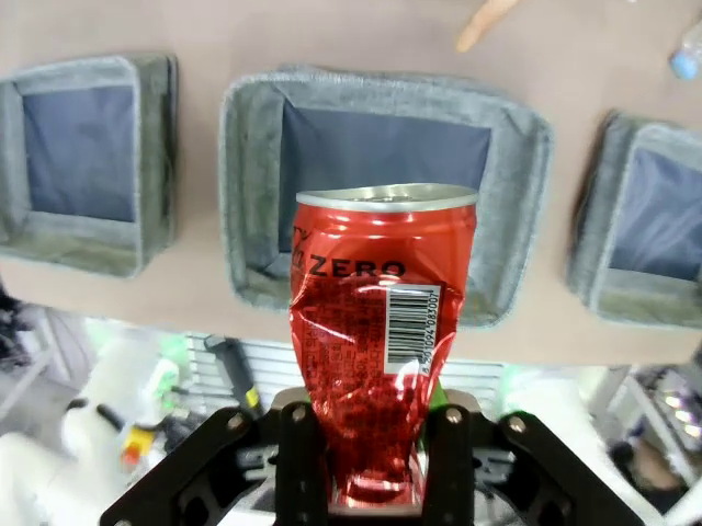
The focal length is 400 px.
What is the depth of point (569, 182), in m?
0.392
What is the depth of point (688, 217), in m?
0.393
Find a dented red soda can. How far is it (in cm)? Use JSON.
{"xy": [381, 252], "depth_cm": 9.1}
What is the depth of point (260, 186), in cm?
39.3
